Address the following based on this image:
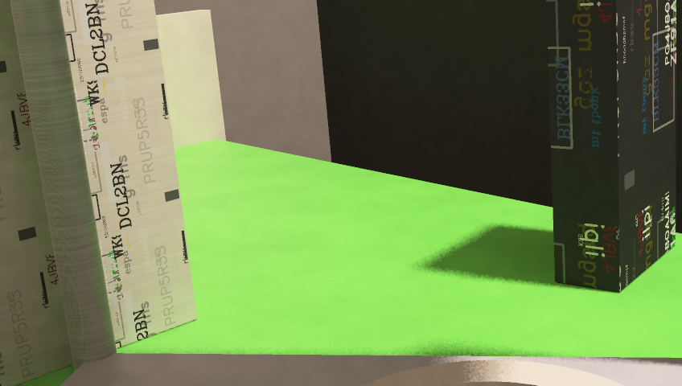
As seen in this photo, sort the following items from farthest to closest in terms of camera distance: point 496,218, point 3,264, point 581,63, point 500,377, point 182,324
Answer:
point 496,218, point 182,324, point 581,63, point 3,264, point 500,377

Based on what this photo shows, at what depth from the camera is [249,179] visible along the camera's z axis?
0.848 meters

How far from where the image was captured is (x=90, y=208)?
1.446 ft

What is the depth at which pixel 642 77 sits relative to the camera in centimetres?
50.7

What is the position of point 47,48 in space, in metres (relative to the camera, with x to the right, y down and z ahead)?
(-0.131, -0.064, 0.415)

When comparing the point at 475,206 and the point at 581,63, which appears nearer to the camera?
the point at 581,63

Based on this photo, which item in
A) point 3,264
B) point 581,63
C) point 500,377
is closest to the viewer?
point 500,377

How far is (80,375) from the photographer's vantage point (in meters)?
0.438

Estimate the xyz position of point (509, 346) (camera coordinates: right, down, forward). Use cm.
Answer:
(8.3, 7.6, 45.6)

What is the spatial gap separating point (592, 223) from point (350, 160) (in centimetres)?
66.1

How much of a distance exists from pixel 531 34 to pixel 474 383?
641 mm

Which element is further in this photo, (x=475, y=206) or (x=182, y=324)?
(x=475, y=206)

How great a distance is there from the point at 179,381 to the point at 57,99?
139 mm

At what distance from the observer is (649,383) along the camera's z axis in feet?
1.251

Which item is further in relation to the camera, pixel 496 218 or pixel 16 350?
pixel 496 218

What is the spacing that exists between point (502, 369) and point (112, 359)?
0.226 m

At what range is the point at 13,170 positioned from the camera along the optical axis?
44.6 centimetres

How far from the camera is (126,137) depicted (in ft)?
1.582

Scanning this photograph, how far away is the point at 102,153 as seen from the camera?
0.475m

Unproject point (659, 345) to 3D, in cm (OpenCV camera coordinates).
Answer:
(15.2, 7.3, 44.3)

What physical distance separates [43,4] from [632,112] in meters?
0.305

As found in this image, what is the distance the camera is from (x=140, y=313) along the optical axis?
0.502 m

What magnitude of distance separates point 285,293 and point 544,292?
0.152m
